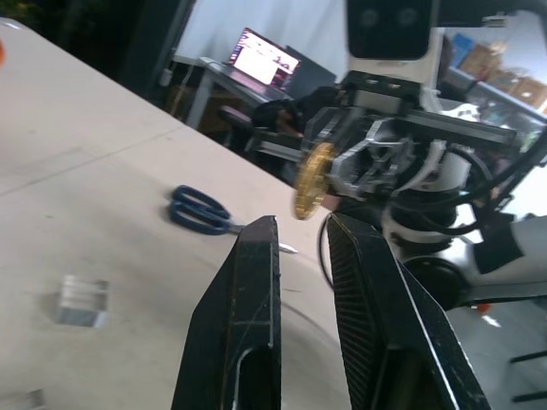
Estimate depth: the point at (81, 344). 24.2 cm
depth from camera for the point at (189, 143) 62.2 cm
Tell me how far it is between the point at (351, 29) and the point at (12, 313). 26.2 cm
